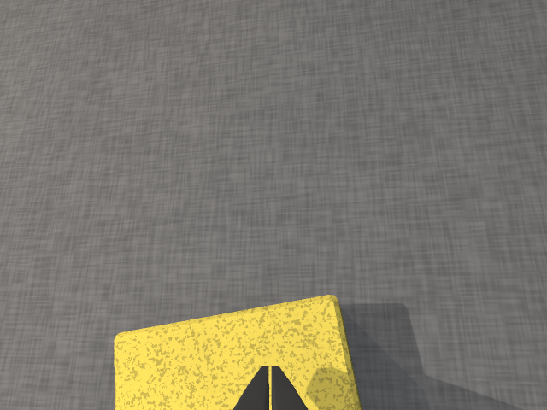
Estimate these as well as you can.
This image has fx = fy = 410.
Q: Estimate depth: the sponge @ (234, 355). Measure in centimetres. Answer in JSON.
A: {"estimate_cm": 17.2}
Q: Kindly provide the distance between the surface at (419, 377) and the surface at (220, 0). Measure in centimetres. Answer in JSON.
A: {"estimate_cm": 27.1}
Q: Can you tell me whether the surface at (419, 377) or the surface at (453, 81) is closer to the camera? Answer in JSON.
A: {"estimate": "surface at (419, 377)"}
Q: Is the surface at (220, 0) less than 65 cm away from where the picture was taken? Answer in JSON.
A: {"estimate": true}
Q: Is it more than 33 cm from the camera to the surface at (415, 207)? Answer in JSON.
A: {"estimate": false}
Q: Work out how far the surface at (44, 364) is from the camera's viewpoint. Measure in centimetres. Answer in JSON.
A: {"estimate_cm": 22.8}
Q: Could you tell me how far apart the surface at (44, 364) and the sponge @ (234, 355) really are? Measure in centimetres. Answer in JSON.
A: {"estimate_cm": 12.6}
